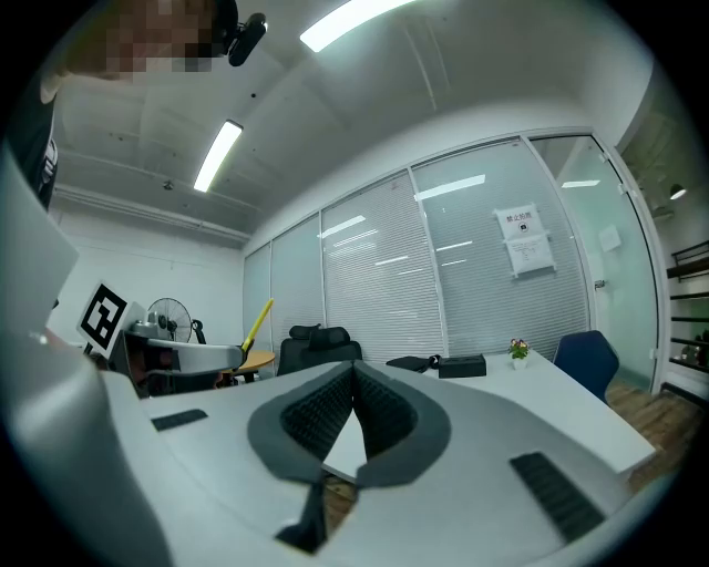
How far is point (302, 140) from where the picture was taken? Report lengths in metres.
It's roughly 1.954 m from the lens.

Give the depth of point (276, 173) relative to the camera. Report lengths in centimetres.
It's roughly 240.8 cm from the lens.

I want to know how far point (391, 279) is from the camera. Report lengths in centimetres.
It's 128.0 cm away.

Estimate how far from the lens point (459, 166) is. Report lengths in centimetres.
Close to 105.0 cm.

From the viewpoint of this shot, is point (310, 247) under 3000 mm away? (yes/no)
Yes

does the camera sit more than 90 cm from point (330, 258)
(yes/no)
Yes

